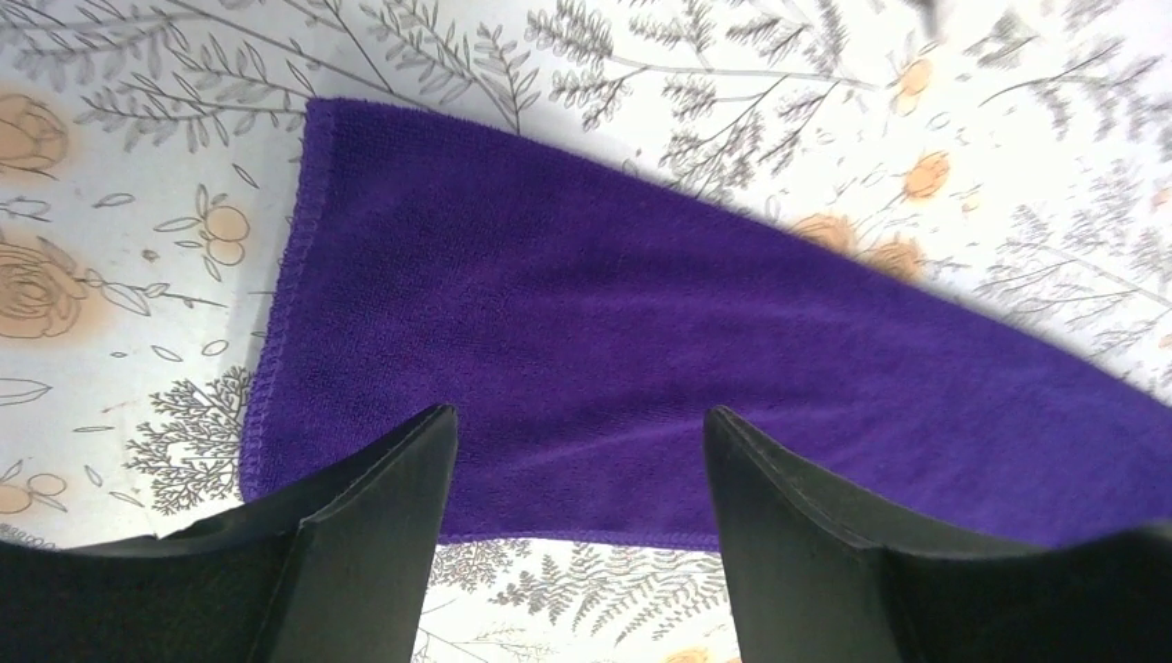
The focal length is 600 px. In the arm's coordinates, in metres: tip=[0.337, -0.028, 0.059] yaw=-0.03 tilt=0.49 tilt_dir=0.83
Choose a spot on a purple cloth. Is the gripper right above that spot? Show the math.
Purple cloth: at (510, 286)
Going straight down, the gripper lands at: (524, 319)
Gap right in the picture ≈ -0.003 m
Gap up in the picture ≈ 0.012 m
Picture right, in the arm's axes = (cos(yaw), sin(yaw)) = (cos(-0.03), sin(-0.03)) = (1.000, -0.030)
Picture up, in the arm's axes = (-sin(yaw), cos(yaw)) = (0.030, 1.000)
Move = gap right × picture right + gap up × picture up = -0.003 × (1.000, -0.030) + 0.012 × (0.030, 1.000) = (-0.003, 0.012) m
New position = tip + move = (0.337, -0.028) + (-0.003, 0.012) = (0.334, -0.016) m
Length of the move = √((-0.003)² + 0.012²) = 0.012 m
Lined up (within 0.02 m)? 0.012 < 0.02, so yes
